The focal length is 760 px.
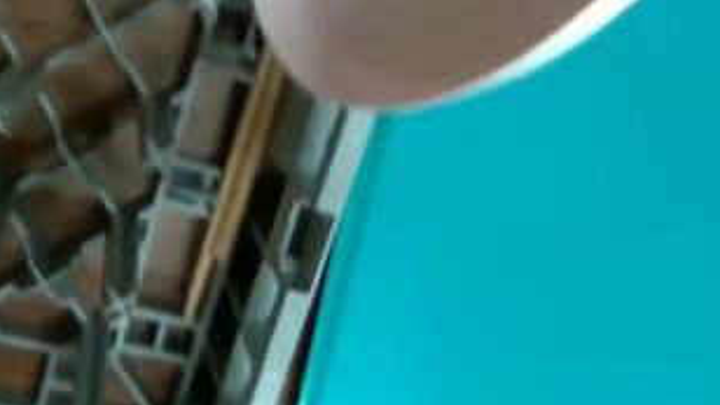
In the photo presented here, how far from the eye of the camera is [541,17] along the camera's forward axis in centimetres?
16.7

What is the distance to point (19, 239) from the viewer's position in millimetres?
319

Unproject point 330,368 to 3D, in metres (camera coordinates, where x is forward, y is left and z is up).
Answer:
(0.382, 0.016, -0.083)

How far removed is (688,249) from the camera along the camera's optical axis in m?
0.416

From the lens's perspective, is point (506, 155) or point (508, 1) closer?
point (508, 1)

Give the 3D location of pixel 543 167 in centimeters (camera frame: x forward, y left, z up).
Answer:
(37.9, -8.6, 1.7)

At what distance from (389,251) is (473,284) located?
0.049 metres

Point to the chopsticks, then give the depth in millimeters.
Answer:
(237, 183), 314 millimeters

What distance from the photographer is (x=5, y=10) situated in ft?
0.946

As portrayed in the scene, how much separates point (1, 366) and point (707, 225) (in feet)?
1.173

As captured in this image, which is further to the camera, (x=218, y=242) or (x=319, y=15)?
(x=218, y=242)

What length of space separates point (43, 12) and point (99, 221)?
92 millimetres

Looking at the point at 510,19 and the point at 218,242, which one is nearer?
the point at 510,19

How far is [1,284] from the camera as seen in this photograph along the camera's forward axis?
316mm

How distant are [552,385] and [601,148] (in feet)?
0.423

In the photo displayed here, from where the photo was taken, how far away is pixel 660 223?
406 millimetres

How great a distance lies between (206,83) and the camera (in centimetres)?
32.0

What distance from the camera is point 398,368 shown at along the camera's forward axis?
1.288 ft
